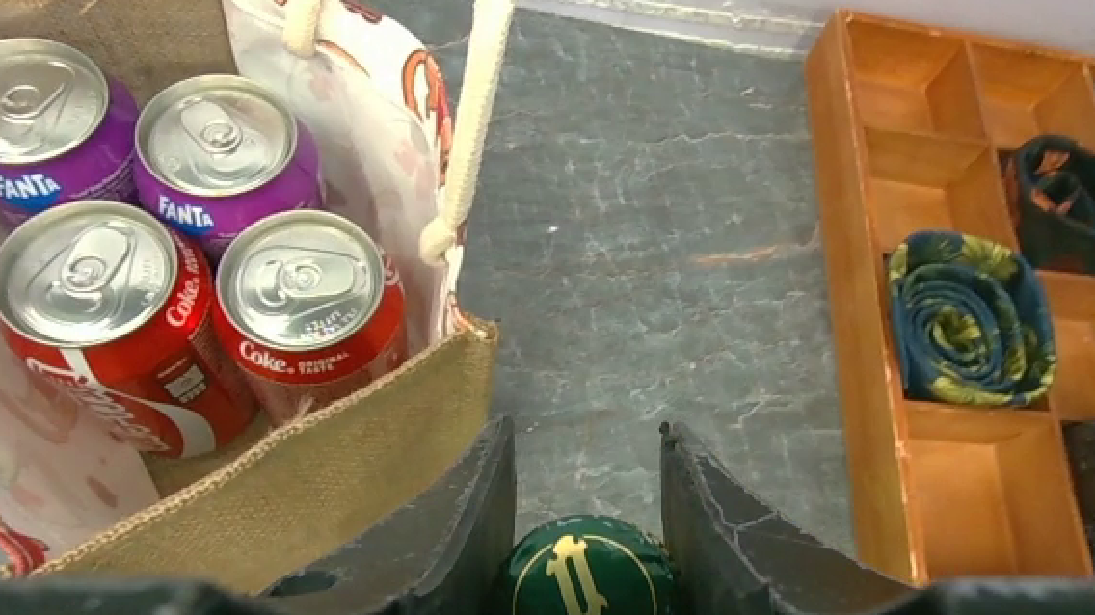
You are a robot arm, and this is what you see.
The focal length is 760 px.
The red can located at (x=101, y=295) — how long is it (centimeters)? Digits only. 10.7
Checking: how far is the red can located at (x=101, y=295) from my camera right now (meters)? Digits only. 0.238
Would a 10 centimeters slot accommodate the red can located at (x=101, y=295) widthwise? yes
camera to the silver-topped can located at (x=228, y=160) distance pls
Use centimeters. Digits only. 26.8
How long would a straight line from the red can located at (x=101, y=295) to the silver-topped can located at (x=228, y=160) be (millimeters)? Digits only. 65
